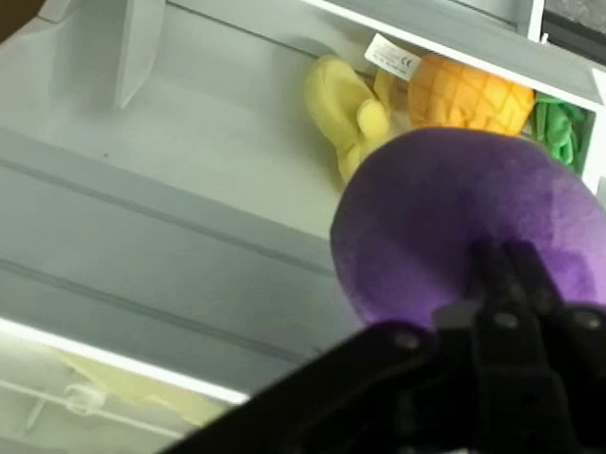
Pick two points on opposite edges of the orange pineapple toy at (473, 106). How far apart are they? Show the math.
Actual span: about 9.6 cm
Endpoints: (408, 85), (524, 123)
Apparent span = sqrt((524 - 408)^2 + (123 - 85)^2) = 122 px
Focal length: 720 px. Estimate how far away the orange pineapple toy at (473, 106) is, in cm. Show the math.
Depth = focal length * actual span / apparent span = 720 * 9.6 / 122 = 56.7 cm
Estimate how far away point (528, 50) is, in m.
0.561
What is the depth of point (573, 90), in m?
0.525
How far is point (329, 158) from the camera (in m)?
0.648
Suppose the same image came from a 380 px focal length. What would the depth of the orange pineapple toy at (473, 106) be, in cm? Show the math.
Depth = focal length * actual span / apparent span = 380 * 9.6 / 122 = 29.9 cm
